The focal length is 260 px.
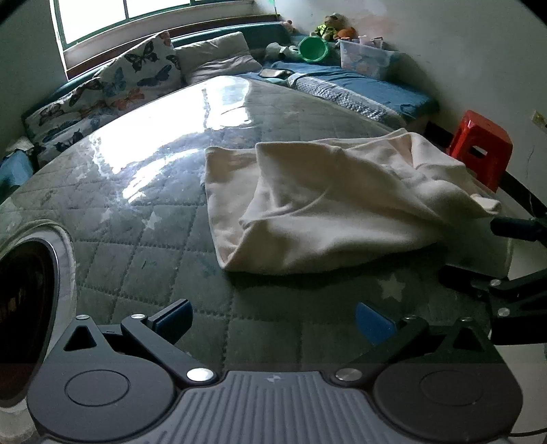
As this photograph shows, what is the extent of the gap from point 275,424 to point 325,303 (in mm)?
144

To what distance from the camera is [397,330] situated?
0.290ft

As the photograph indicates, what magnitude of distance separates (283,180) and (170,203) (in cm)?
12.5

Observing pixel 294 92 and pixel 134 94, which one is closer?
pixel 294 92

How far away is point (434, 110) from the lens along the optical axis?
4.445 feet

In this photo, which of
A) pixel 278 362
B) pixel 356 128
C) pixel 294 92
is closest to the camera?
pixel 278 362

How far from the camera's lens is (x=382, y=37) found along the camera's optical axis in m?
1.276

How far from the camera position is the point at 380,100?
1.195 metres

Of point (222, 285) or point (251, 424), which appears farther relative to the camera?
point (222, 285)

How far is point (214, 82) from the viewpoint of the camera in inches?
19.90

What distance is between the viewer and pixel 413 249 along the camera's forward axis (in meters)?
0.211

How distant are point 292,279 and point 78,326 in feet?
0.506

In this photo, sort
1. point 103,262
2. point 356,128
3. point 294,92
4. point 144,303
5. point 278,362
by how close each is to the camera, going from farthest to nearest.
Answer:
point 294,92 → point 356,128 → point 103,262 → point 144,303 → point 278,362

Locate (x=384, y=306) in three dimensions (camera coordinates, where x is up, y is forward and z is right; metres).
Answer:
(-0.051, 0.180, 0.084)

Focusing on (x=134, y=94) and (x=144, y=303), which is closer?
(x=144, y=303)

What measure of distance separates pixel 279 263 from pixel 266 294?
2.6 centimetres

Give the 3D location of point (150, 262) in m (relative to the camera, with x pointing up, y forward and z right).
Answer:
(-0.019, 0.210, -0.112)

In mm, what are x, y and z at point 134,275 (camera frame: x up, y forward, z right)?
(-31, 201, -125)

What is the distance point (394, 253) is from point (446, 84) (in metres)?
1.868

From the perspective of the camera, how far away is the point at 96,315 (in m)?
0.175

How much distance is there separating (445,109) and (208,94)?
70.07 inches

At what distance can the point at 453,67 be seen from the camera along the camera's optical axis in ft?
3.612

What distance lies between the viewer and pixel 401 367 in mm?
60
